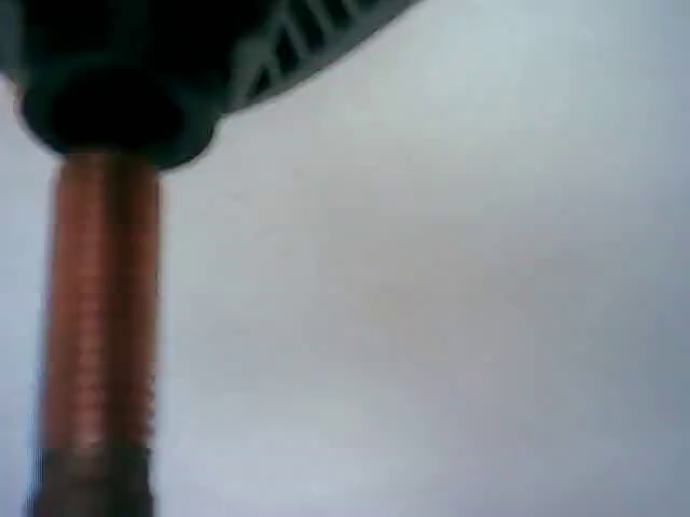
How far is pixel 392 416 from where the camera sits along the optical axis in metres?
0.212

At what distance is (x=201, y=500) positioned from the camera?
187 millimetres

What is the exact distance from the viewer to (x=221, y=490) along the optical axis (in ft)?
0.624

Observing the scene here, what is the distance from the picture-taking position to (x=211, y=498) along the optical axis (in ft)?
0.617

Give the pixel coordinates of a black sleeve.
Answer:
(108, 107)
